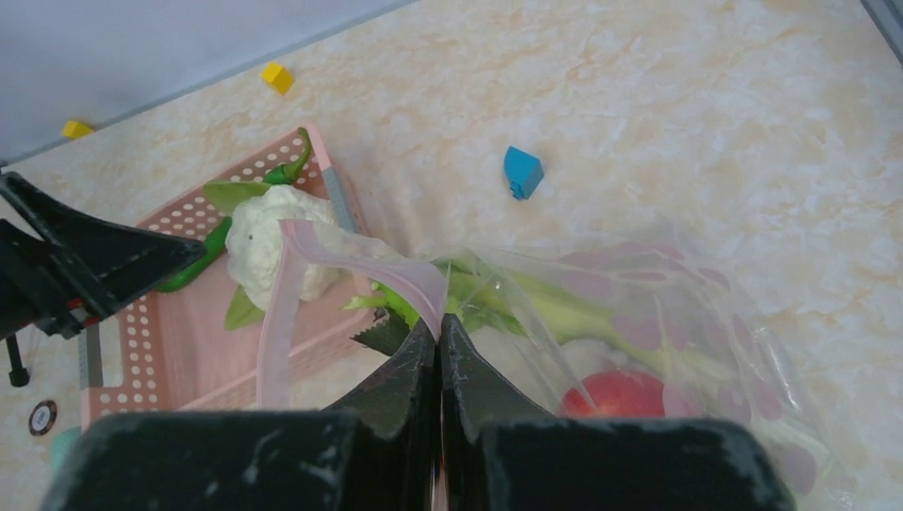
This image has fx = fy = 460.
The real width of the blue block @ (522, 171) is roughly 3.8 cm.
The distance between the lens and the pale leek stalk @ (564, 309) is 37.0 cm.
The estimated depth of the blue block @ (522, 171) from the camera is 40.4 cm.
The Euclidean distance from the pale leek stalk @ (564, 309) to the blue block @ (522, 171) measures 12.5 cm.
